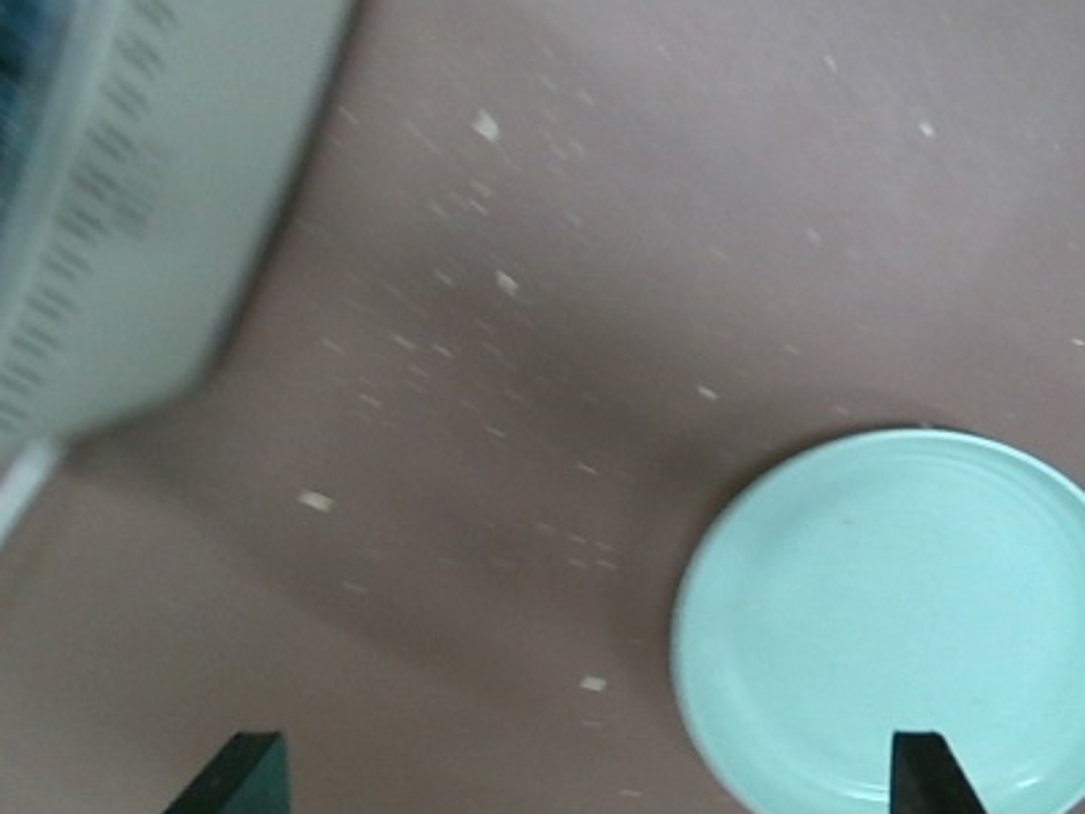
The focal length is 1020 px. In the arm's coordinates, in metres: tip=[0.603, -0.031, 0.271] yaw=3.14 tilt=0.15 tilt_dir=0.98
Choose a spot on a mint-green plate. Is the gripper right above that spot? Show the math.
Mint-green plate: pixel (907, 578)
Where the gripper would land: (685, 374)
Gap right in the picture ≈ 0.096 m
Gap up in the picture ≈ -0.091 m
Picture right, in the arm's axes = (cos(yaw), sin(yaw)) = (cos(3.14), sin(3.14)) = (-1.000, 0.002)
Picture up, in the arm's axes = (-sin(yaw), cos(yaw)) = (-0.002, -1.000)
Move = gap right * picture right + gap up * picture up = 0.096 * (-1.000, 0.002) + (-0.091) * (-0.002, -1.000) = (-0.096, 0.091) m
Goal = tip + move = (0.603, -0.031) + (-0.096, 0.091) = (0.507, 0.060) m
Length of the move = sqrt((-0.096)^2 + 0.091^2) = 0.132 m
Lined up (within 0.02 m)? 0.132 >= 0.02, so no
